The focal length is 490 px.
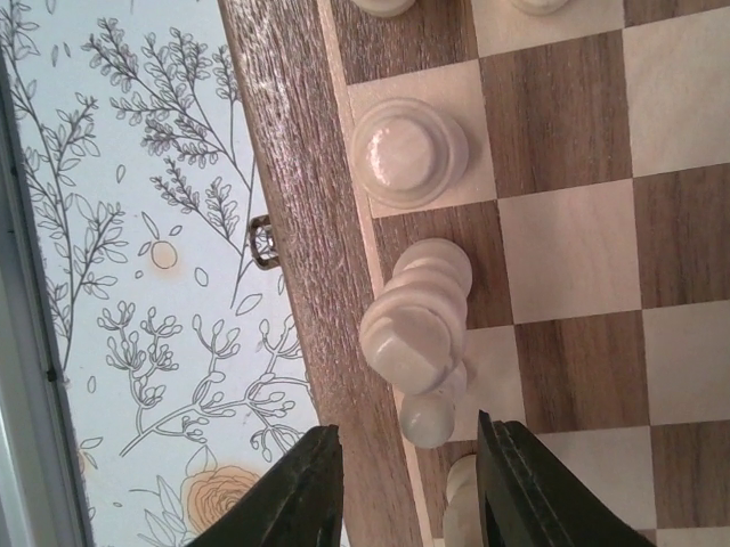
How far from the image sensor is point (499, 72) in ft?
0.341

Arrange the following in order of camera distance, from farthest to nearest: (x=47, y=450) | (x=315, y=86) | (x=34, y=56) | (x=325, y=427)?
(x=47, y=450)
(x=34, y=56)
(x=315, y=86)
(x=325, y=427)

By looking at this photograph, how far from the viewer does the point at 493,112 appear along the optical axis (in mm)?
106

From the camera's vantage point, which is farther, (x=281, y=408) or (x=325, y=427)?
(x=281, y=408)

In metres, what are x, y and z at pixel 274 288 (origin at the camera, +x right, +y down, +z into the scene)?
(-0.028, 0.005, 0.156)

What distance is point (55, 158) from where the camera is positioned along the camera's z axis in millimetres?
162

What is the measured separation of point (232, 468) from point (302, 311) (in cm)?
8.2

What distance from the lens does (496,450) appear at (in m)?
0.082

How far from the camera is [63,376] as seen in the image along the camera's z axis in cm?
18.3

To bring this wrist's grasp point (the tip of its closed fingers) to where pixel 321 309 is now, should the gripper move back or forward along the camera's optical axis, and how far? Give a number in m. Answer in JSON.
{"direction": "forward", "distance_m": 0.033}

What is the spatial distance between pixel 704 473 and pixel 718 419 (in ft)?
0.050

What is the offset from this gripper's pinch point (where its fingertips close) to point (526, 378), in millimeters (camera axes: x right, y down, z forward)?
(30, -8, 25)

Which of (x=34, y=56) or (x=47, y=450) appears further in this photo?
(x=47, y=450)

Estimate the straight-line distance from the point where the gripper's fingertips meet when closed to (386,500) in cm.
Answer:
5.3

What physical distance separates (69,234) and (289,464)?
5.17 inches

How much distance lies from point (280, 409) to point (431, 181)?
12.0 cm

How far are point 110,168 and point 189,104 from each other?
0.034m

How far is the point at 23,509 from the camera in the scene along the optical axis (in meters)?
0.199

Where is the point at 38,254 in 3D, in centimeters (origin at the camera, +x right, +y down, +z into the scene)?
(-11.9, -0.7, 18.9)

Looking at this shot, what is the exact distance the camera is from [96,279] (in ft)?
0.556

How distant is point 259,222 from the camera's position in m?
0.132

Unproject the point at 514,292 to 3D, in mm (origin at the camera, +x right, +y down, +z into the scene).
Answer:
(36, 5, 115)

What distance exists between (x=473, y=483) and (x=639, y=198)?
0.078 meters

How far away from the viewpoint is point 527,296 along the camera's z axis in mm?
114

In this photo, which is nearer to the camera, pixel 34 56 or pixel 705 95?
pixel 705 95

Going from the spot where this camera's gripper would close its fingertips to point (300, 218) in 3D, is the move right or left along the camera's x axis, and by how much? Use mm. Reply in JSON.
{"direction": "left", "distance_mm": 26}

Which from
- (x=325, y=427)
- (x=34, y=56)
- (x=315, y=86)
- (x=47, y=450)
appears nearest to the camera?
(x=325, y=427)
